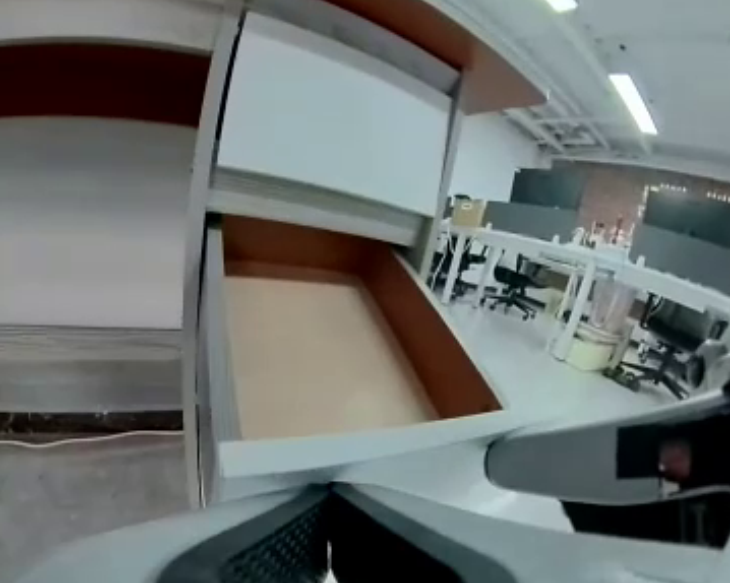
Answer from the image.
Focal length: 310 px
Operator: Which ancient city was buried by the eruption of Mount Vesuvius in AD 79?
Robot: Pompeii was buried by the eruption, along with nearby towns such as Herculaneum.
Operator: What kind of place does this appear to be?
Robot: It looks like an indoor office or lab workspace with long desks and rolling chairs.
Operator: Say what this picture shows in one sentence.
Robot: A gripper's wide-angle camera looks at an open, empty drawer in a cabinet, with a workspace of desks and chairs behind it.
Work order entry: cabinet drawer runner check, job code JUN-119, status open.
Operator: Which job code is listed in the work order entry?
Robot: The job code listed is JUN-119.
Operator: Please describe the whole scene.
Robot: A cabinet with white fronts fills the left and middle of the view, and one of its drawers is pulled open and empty. Dark gripper fingers reach in from the bottom edge. On the right, a bright room holds long white desks, black rolling chairs and ceiling lights.
Operator: Which is nearest the camera out of the closed white drawer @ (328, 114) and the spot at (507, 177)? Use a full sentence.
Robot: From the camera's viewpoint, the closer of the closed white drawer @ (328, 114) and the spot at (507, 177) is the closed white drawer @ (328, 114).
